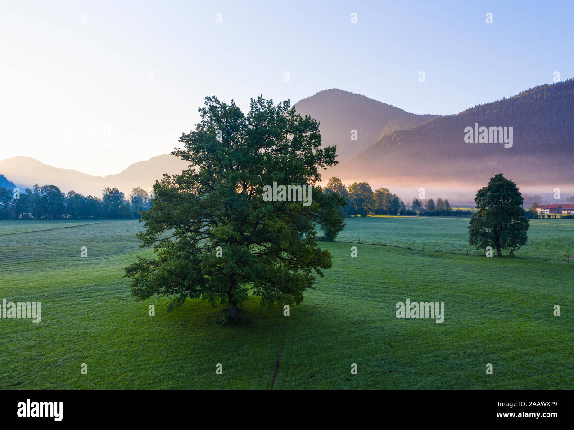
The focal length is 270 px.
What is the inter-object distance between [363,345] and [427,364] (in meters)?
3.55

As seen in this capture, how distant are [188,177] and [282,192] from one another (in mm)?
6987

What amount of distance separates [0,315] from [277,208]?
22771mm

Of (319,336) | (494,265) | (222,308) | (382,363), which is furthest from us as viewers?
(494,265)

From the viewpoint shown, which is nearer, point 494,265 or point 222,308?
point 222,308

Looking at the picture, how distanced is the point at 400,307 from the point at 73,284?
3276cm

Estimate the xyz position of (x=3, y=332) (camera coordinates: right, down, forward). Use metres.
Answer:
(-18.66, 7.73, 17.81)

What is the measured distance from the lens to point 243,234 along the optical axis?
17.7 m

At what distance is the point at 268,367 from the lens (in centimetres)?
1437

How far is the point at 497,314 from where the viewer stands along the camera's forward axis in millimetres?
22781

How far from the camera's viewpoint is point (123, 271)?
3567 cm

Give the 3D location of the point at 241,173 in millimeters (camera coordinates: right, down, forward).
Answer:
(-2848, -2643, 17077)

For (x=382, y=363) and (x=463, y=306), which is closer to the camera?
(x=382, y=363)

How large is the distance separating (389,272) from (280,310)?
19.8 meters

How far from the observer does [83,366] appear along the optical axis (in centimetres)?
1389

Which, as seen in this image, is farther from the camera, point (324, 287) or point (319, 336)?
point (324, 287)

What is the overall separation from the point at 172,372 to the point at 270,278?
22.8 feet

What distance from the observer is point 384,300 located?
1019 inches

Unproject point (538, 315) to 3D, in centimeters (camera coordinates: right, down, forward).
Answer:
(2099, 834, 2258)

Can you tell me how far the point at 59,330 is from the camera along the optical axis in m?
18.1

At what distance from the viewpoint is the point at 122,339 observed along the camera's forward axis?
16995mm

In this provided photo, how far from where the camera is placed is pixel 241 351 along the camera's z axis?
15774 mm

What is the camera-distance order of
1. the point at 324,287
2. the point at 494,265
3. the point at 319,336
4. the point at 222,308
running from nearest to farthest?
the point at 319,336
the point at 222,308
the point at 324,287
the point at 494,265
